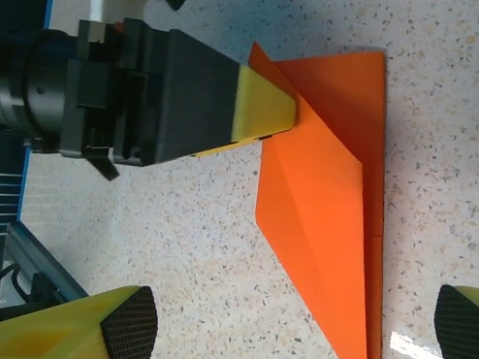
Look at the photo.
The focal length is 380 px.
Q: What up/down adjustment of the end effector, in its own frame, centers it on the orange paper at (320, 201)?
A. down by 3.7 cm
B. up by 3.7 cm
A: A
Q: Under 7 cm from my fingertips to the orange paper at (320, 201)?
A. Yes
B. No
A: B
